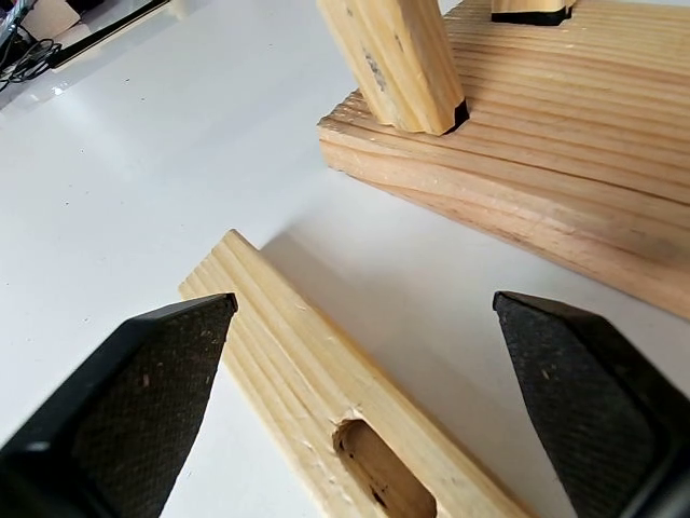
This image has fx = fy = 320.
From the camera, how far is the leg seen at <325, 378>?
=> 100 millimetres.
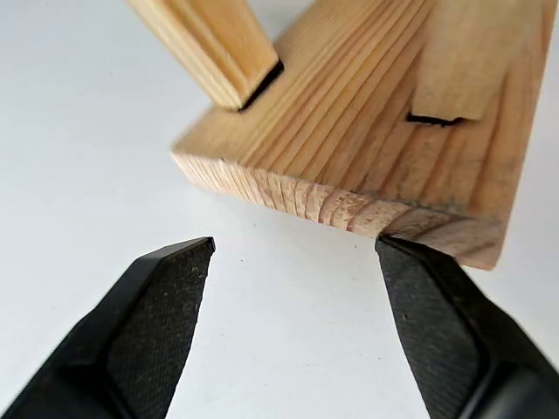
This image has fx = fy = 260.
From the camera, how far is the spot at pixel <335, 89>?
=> 117 millimetres.
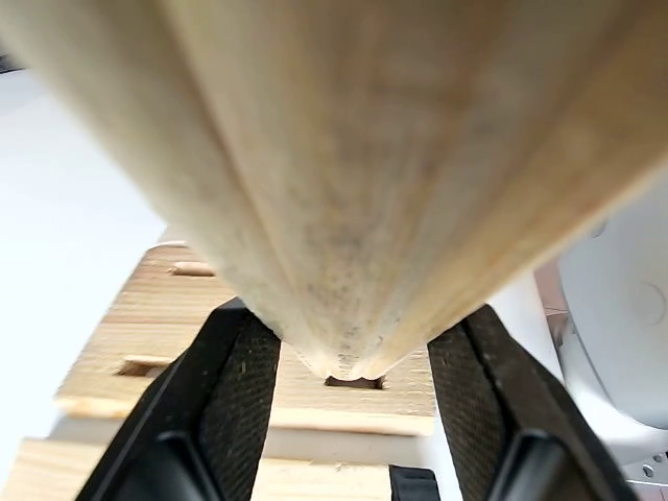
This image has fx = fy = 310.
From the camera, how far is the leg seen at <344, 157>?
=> 36 millimetres.
